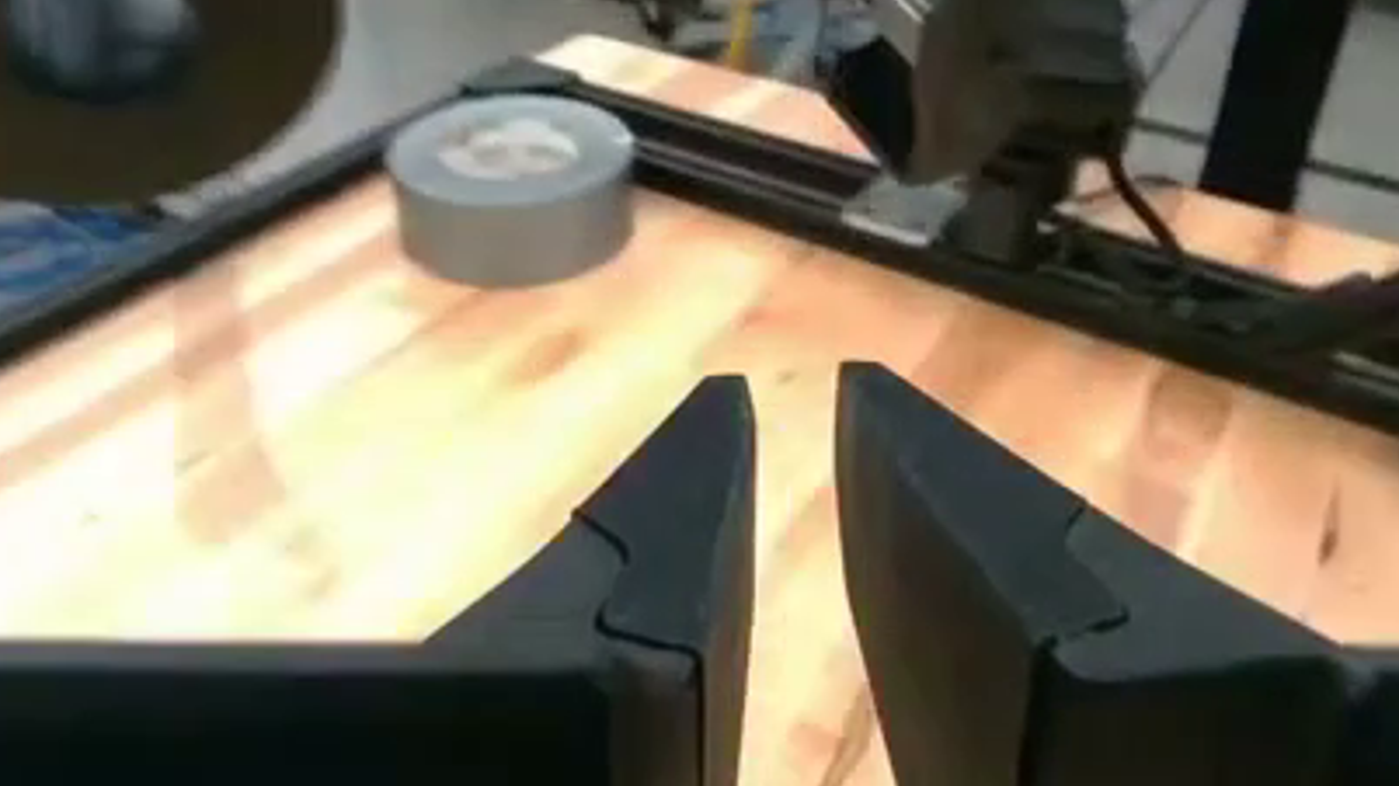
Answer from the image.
**Does the tape roll at (509,168) measure wider than 240mm across?
A) No
B) Yes**
A

**How far is the tape roll at (509,168) from where the picture was taken?
A) 645mm
B) 1089mm**
A

